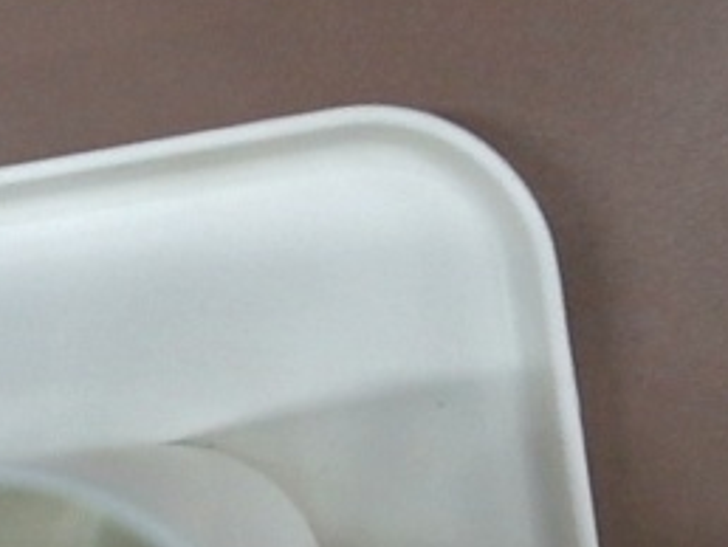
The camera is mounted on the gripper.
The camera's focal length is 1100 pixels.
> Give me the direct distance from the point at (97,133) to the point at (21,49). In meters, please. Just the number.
0.023
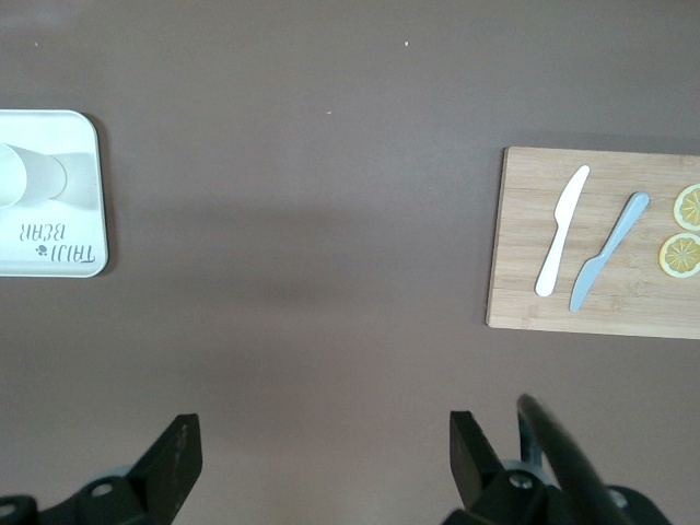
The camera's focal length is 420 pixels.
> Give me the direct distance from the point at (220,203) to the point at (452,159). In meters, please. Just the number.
0.311
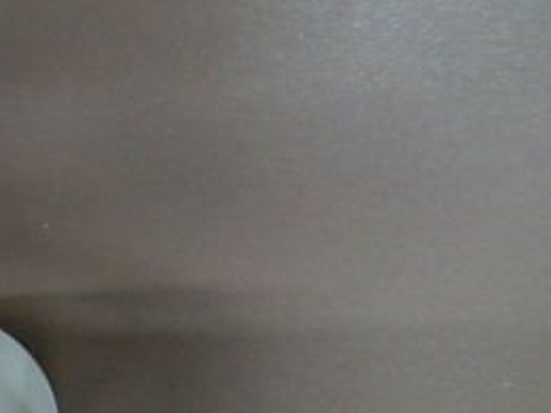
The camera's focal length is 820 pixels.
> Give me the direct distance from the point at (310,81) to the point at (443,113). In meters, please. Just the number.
0.029
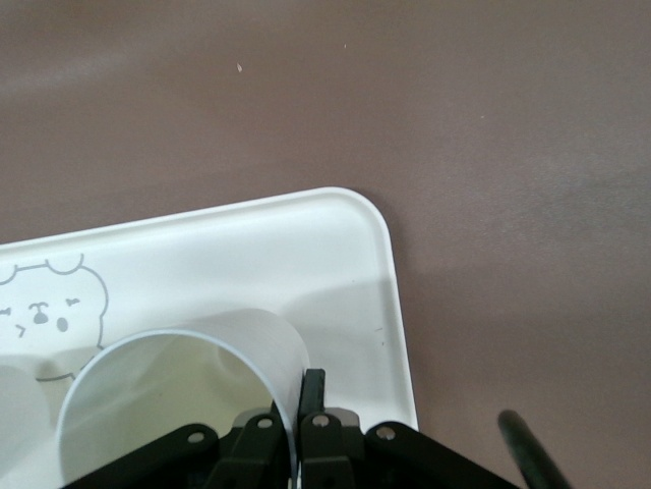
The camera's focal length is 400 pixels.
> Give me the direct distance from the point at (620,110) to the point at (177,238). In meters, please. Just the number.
0.264
